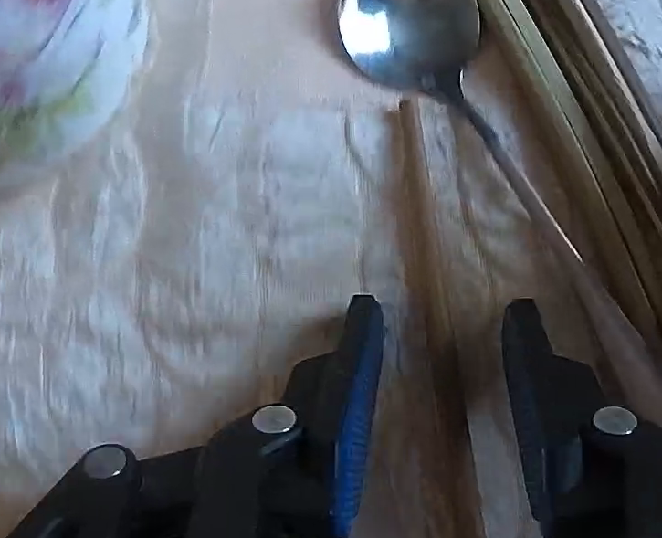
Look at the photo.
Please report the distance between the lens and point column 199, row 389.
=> It's 129 mm away.
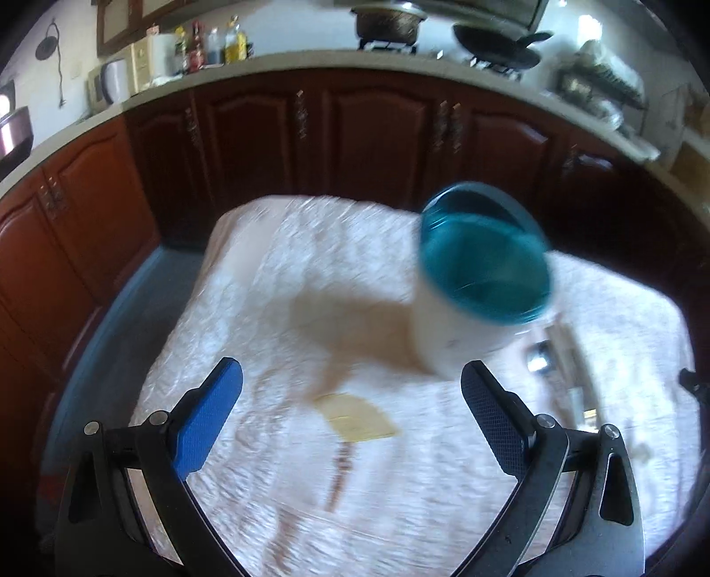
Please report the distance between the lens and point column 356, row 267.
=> It's 318 mm away.
